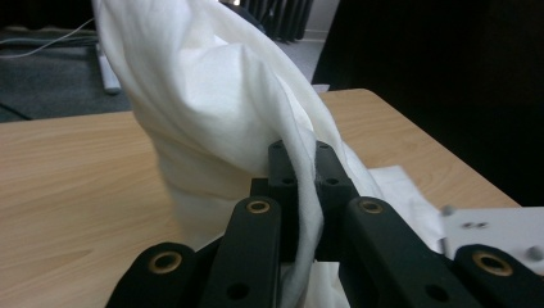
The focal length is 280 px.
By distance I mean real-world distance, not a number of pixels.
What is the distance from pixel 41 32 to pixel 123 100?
2.689 feet

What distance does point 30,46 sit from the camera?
5.116ft

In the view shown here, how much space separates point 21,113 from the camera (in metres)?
1.179

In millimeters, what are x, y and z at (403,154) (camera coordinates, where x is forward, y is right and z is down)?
(463, 219, 1)

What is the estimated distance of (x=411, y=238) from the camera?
6.2cm

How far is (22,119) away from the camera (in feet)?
3.788

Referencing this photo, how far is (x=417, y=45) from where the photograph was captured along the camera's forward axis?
1205mm

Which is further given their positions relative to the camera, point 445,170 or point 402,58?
point 402,58

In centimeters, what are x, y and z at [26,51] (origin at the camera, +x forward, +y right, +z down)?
(151.8, -134.9, -56.2)

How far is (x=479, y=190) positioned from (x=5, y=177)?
614 millimetres

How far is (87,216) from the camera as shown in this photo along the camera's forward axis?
0.858ft

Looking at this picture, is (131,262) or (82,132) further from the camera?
(82,132)

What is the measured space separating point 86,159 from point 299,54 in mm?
2284

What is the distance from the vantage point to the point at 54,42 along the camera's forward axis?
5.306 ft

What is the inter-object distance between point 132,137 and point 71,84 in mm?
1384

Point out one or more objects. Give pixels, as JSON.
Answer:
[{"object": "cloth", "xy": [212, 96]}]

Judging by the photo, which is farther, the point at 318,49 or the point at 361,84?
the point at 318,49

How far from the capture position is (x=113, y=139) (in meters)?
0.342
